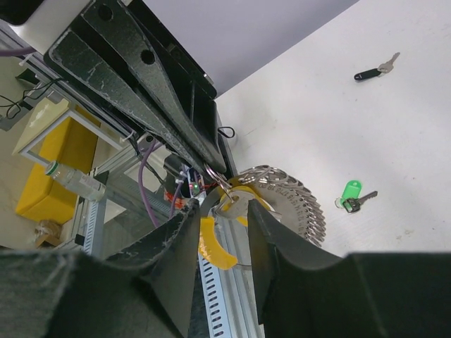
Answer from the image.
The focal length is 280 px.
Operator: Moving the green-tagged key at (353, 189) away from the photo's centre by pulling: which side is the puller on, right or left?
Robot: Right
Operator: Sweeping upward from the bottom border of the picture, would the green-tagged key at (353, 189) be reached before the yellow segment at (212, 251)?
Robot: No
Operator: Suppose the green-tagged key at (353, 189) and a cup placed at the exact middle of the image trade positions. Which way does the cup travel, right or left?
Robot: Right
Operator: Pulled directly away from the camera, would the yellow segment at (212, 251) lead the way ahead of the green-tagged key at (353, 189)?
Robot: No
